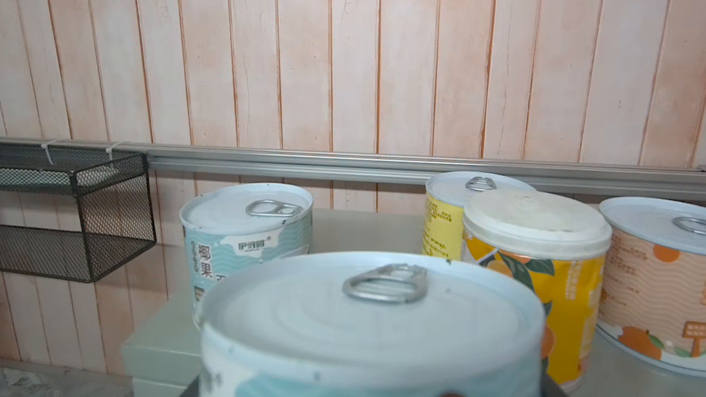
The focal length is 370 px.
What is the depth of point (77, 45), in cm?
55.0
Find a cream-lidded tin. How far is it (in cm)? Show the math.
Pixel: (249, 223)
Opposite edges: (186, 256), (310, 238)
Size in the image = √((310 - 186)² + (256 - 238)²) = 125 px
Physical size ≈ 6.5 cm
Depth = focal length · physical size / size in the image = 370 · 6.5 / 125 = 19.2 cm
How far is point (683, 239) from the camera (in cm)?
18.2
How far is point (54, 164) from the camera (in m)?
0.543
